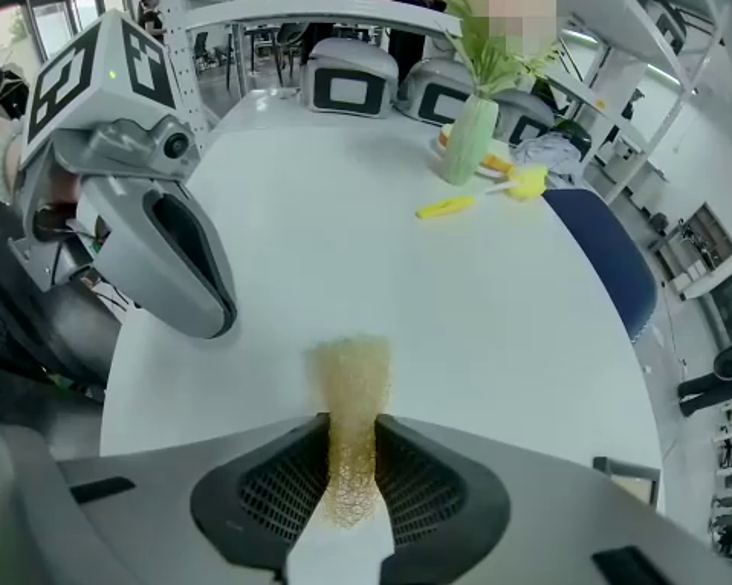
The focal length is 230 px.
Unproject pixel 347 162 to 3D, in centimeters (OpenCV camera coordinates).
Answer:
(-2.5, -19.1, 31.5)

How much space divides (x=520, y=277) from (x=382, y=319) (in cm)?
17.8

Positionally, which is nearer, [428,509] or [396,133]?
[428,509]

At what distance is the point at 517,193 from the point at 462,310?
0.266 m

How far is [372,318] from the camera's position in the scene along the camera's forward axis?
186 mm

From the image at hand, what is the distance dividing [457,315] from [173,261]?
21.1 cm

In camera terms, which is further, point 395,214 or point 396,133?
point 396,133

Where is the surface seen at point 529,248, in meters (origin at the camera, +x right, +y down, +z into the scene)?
(0.219, -0.061, 0.275)

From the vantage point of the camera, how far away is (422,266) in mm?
225

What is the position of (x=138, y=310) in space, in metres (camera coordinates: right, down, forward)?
(-0.203, 0.014, 0.153)

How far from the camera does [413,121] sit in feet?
2.526

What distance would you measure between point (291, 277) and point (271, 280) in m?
0.018

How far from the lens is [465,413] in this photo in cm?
15.5

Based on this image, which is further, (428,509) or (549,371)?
(549,371)

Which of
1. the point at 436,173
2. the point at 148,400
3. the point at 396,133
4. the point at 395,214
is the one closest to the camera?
the point at 148,400

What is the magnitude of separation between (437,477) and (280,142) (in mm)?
437

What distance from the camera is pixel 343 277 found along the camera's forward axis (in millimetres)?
204

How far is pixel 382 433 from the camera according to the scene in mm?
96

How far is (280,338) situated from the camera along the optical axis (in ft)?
0.540

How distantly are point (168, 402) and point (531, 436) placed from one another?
0.930ft

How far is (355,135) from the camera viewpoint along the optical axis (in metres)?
0.375

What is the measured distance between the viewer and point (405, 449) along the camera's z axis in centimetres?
8.1

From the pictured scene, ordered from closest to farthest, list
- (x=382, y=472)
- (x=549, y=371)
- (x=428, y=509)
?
(x=428, y=509) → (x=382, y=472) → (x=549, y=371)
